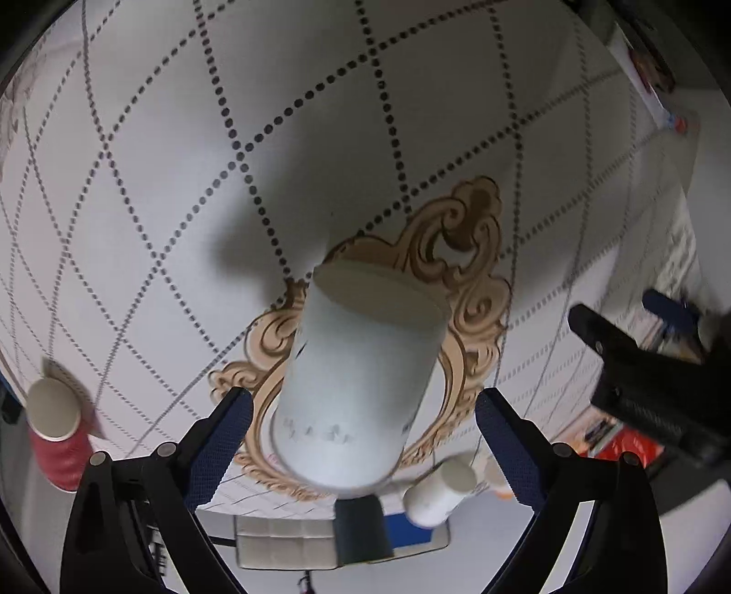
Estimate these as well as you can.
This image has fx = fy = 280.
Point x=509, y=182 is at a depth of 13.4cm.
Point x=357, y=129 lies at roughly 11.0cm from the camera.
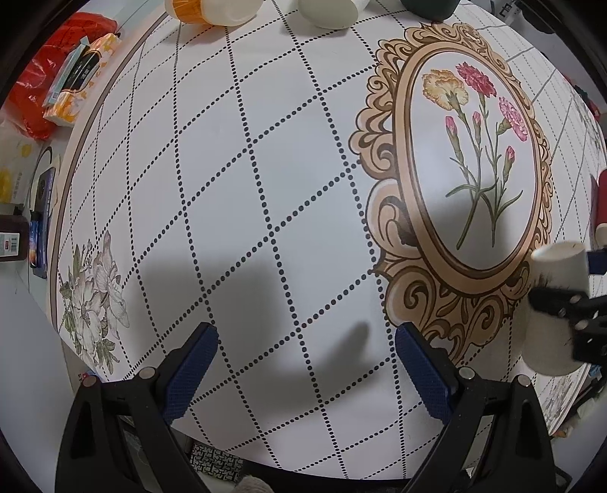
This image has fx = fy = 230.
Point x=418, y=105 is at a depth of 19.7cm.
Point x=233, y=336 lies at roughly 21.8cm from the camera.
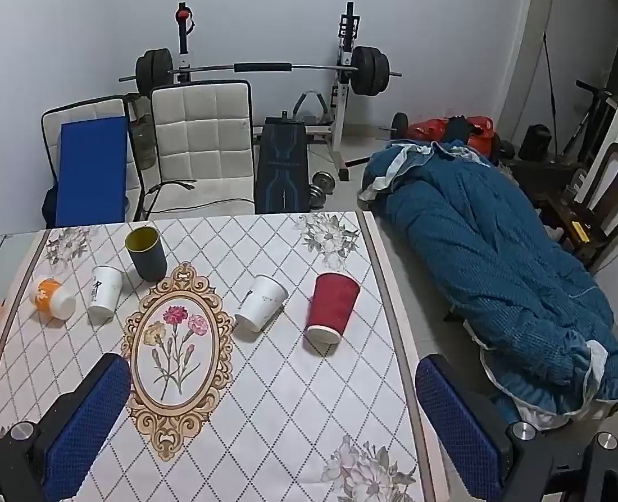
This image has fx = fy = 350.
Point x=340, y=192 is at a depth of 215.1cm.
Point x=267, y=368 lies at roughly 58.6cm from the camera.
